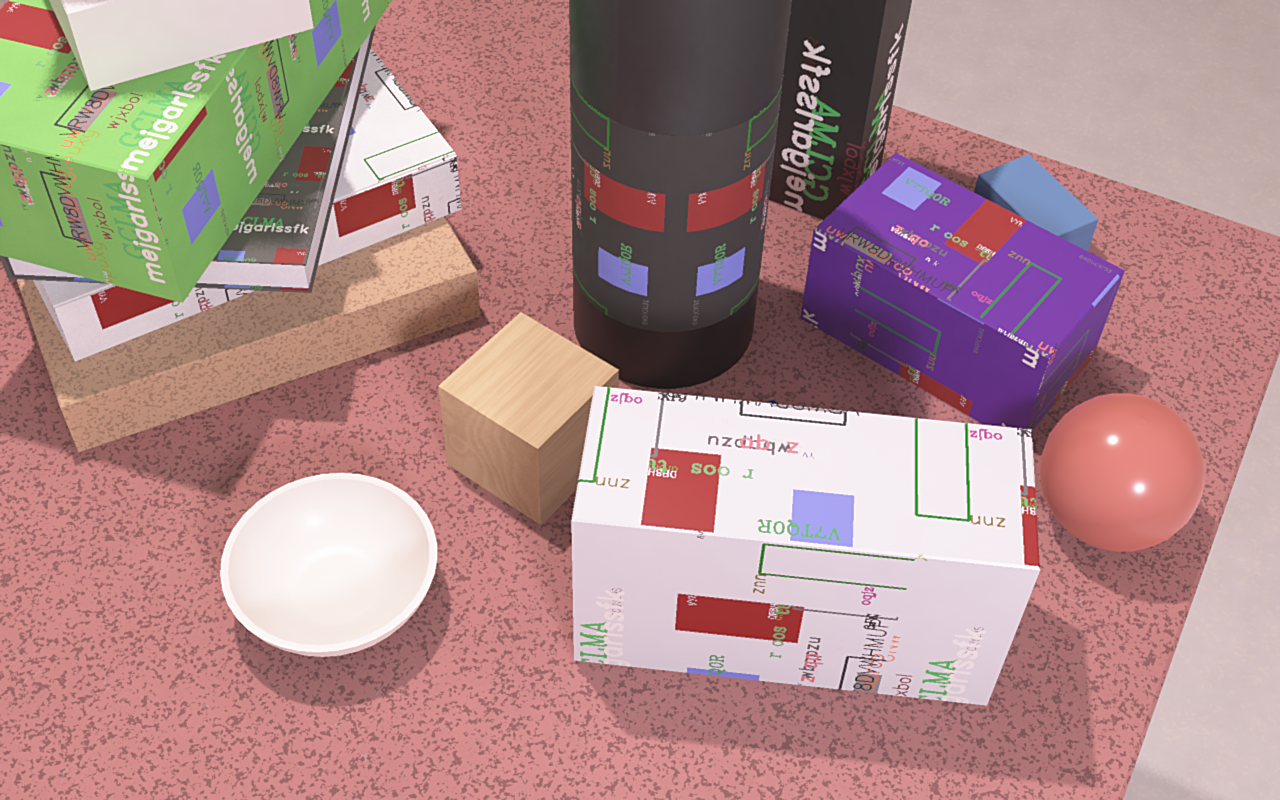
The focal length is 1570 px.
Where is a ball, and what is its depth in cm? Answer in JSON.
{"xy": [1122, 472], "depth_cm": 63.8}
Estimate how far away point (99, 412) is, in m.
0.694
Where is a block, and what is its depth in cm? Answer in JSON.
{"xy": [523, 415], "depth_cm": 65.6}
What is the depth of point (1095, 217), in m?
0.782
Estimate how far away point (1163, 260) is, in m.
0.801
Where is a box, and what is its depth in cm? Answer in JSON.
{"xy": [802, 544], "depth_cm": 56.4}
